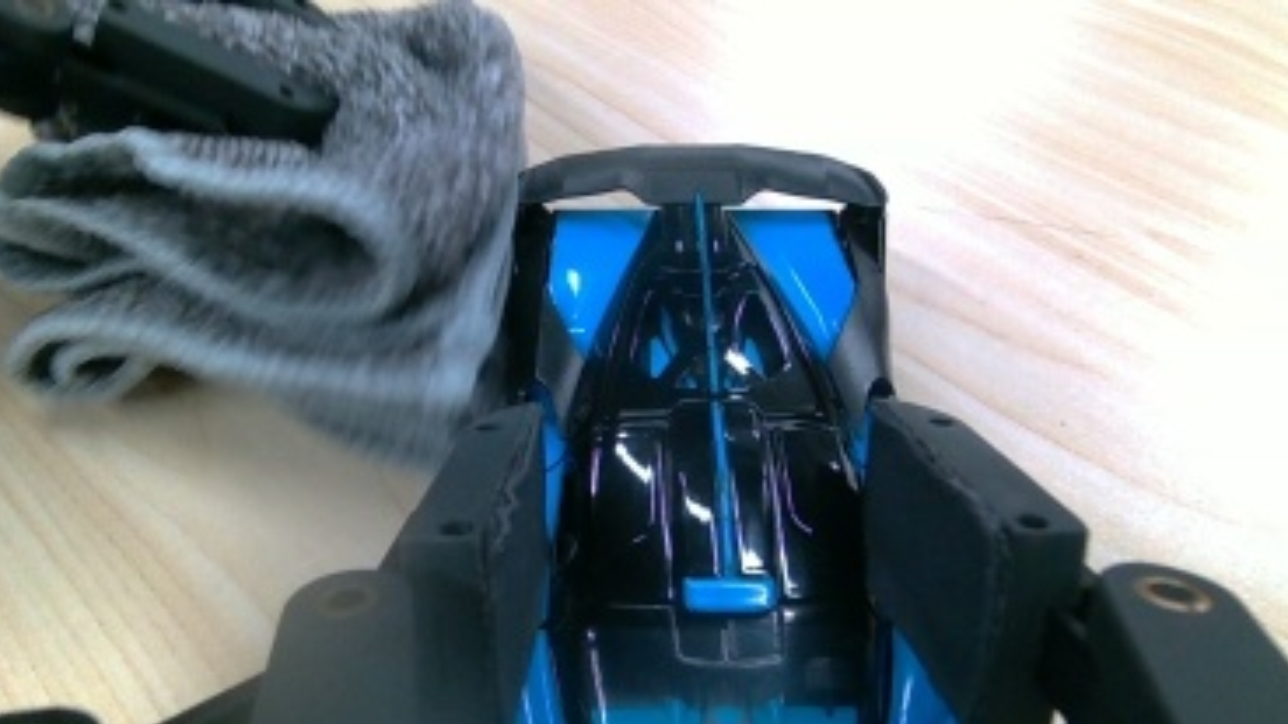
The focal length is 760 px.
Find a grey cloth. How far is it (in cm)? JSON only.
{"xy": [271, 267], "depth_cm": 12.6}
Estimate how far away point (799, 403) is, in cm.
10.0
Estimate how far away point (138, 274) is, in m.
0.131
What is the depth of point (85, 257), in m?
0.133
